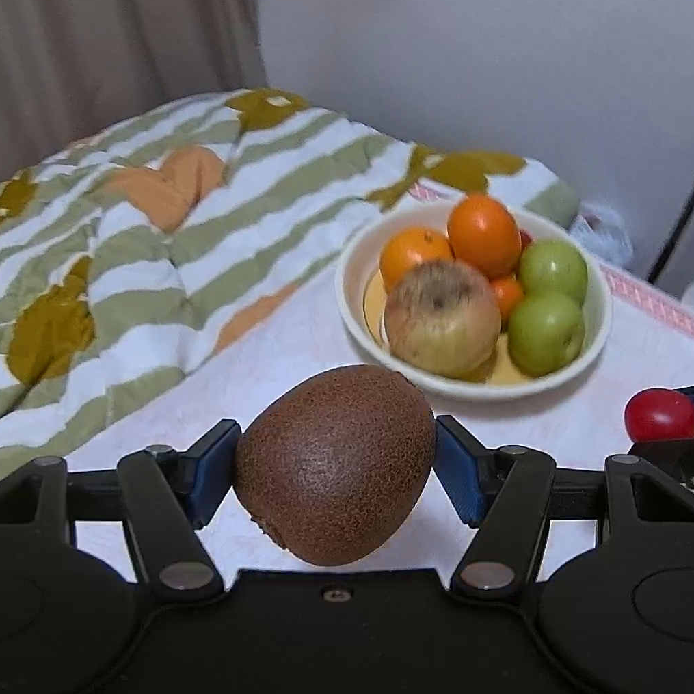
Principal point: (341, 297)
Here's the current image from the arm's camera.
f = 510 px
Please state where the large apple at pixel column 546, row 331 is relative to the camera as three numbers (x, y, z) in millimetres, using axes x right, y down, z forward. (129, 12, 296)
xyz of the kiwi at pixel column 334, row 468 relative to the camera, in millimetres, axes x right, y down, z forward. (-1, 39, 124)
